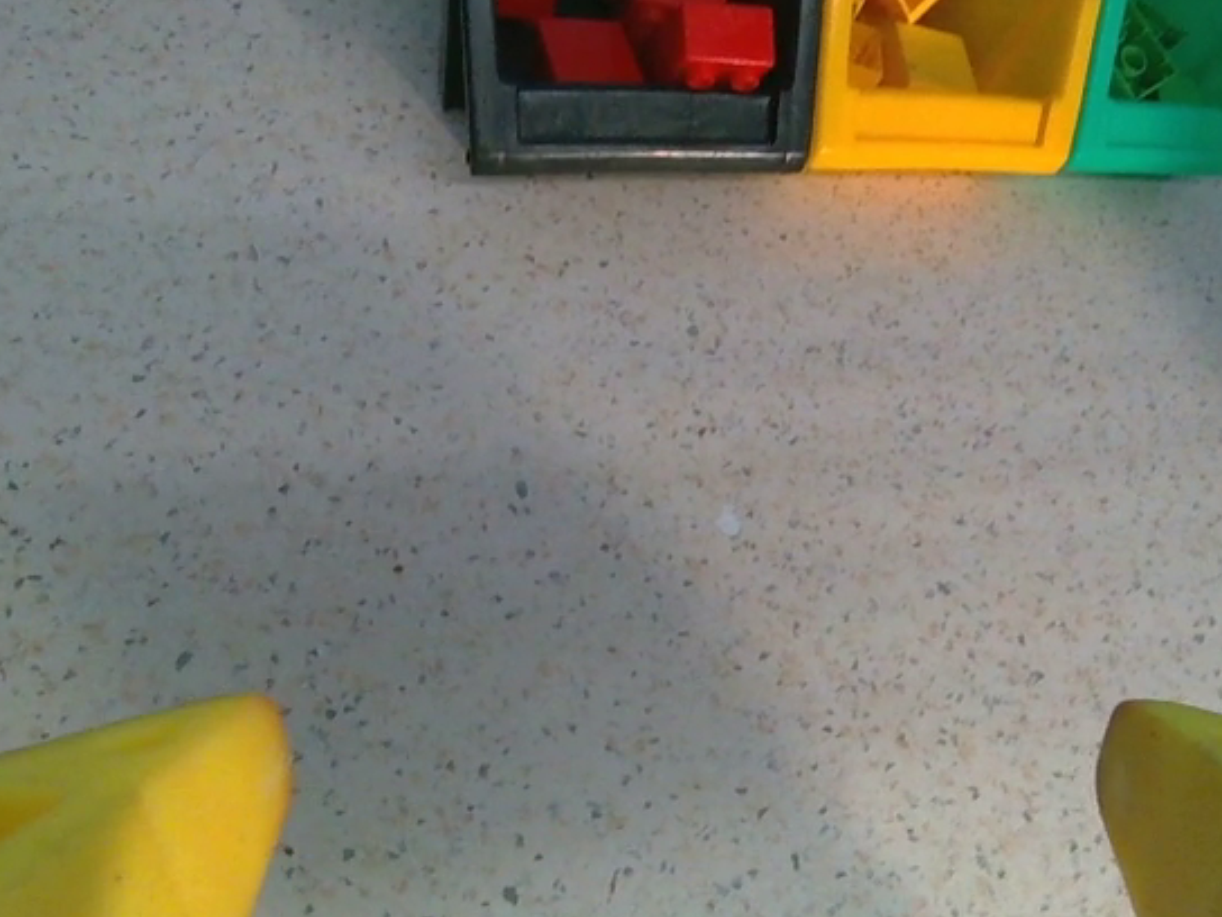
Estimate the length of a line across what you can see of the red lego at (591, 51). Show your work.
True size ≈ 3.2 cm
Endpoints: (542, 51), (632, 51)
Apparent size = 632 - 542 = 90 px
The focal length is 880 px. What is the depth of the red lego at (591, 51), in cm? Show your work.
Distance from the camera = focal length · true size / apparent size = 880 · 3.2 / 90 = 31.3 cm
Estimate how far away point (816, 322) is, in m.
0.319
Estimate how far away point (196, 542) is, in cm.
22.4
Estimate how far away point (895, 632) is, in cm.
26.7
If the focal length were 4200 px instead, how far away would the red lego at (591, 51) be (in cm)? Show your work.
Distance from the camera = focal length · true size / apparent size = 4200 · 3.2 / 90 = 149.3 cm
